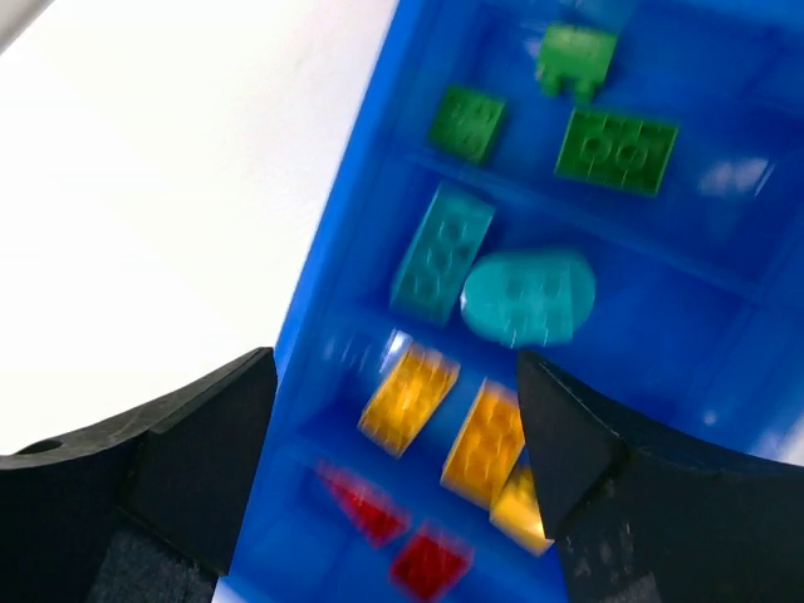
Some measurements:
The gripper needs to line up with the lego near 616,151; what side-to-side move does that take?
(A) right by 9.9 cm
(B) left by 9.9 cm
A
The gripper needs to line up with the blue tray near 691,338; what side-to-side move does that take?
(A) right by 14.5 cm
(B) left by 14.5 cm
A
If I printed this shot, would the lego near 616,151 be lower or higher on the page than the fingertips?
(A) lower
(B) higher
B
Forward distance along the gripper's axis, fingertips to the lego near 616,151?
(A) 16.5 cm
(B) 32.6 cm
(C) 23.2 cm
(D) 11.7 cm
D
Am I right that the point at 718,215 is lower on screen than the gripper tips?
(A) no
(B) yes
A
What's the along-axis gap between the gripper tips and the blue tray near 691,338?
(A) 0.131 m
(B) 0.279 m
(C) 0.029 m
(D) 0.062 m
D
